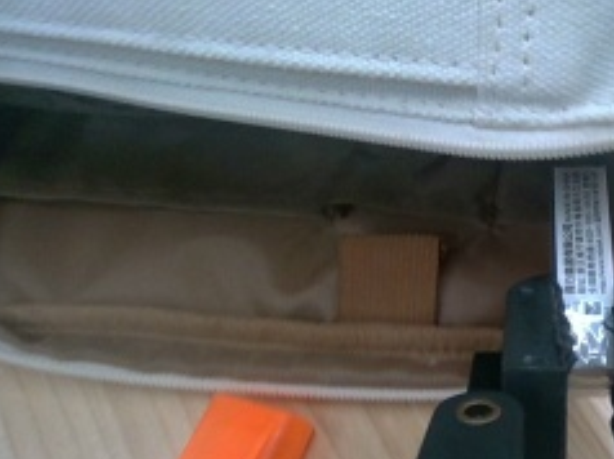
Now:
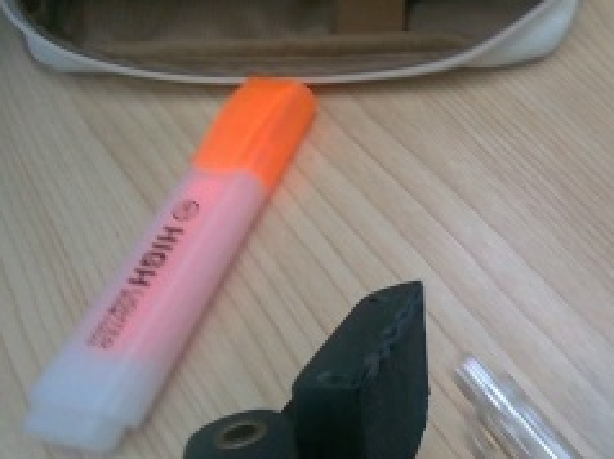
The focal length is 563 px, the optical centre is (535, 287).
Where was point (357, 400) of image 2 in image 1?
on the gripper
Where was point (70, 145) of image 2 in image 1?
out of view
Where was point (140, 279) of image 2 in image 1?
out of view
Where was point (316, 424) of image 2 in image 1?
on the gripper
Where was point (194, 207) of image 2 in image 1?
out of view
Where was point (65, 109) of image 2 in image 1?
out of view
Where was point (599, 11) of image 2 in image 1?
out of view
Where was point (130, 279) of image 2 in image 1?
out of view
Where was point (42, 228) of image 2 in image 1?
out of view
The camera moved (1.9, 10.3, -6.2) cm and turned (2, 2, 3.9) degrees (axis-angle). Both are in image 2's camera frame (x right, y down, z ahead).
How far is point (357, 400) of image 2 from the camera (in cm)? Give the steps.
Match in image 1: it moves with the camera, so can't triangulate
Estimated depth ≈ 6.7 cm
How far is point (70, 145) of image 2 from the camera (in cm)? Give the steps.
Match in image 1: out of view, so can't triangulate
Estimated depth ≈ 19.0 cm
